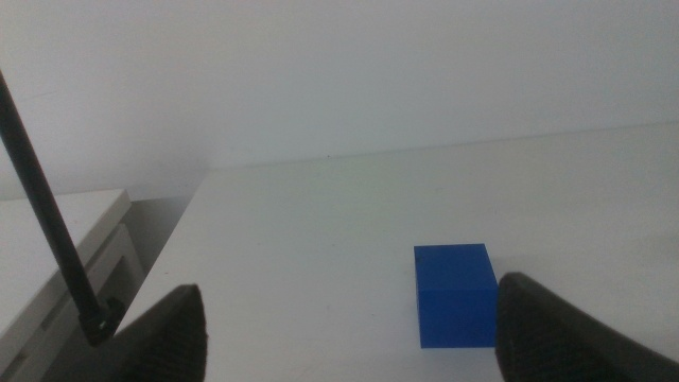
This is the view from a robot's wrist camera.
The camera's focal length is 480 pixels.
1. Please identify which of the thin black rod and the blue cube is closest to the gripper fingertips.
[A] the thin black rod
[B] the blue cube
B
